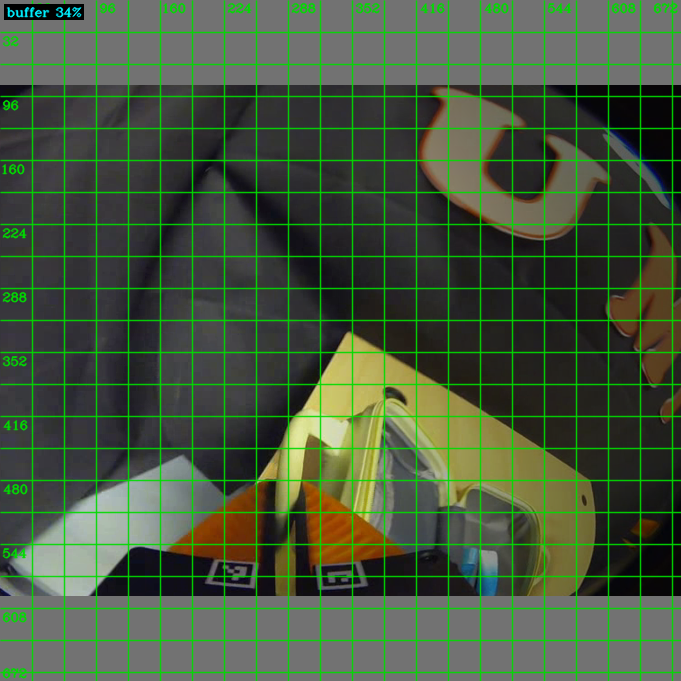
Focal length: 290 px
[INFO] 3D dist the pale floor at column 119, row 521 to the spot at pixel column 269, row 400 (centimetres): 67
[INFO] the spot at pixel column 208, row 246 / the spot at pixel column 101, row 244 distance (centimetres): 25
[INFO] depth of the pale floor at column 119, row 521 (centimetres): 50
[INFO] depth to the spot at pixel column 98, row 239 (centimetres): 29
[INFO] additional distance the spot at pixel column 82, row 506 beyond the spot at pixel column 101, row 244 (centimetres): 16
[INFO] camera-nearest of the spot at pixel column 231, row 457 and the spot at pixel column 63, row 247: spot at pixel column 63, row 247
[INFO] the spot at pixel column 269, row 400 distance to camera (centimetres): 70
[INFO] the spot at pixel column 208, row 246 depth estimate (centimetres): 53
